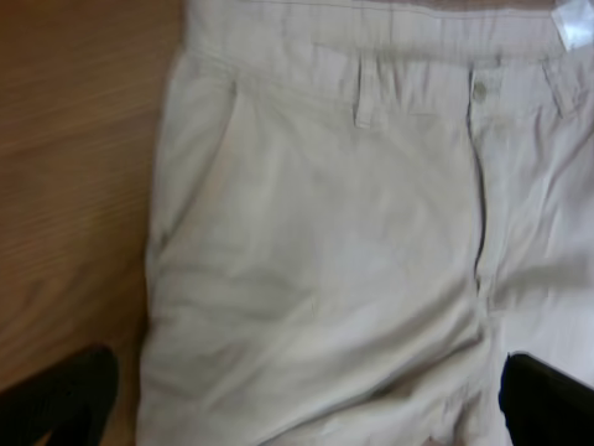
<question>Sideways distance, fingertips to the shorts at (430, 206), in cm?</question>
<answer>Right: 9.9 cm</answer>
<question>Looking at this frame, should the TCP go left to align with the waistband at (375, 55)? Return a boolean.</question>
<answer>False</answer>
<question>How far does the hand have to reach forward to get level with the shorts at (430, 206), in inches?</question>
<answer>9.5 in</answer>
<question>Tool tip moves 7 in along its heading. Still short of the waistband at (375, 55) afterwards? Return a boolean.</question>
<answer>True</answer>
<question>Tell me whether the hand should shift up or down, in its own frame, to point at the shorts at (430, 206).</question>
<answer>Down</answer>
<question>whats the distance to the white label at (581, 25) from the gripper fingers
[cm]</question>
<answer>42.1 cm</answer>
